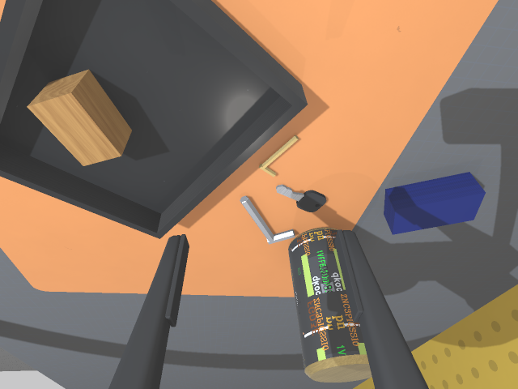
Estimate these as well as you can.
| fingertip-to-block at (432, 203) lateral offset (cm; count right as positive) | +14.0 |
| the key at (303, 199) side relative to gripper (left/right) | right |
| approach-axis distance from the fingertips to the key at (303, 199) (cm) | 9.0 |
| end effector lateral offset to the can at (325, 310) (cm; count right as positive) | +5.2 |
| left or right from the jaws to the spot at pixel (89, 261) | left |
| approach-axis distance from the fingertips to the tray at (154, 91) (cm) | 8.6 |
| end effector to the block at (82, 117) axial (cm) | 5.8 |
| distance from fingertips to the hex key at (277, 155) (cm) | 9.2 |
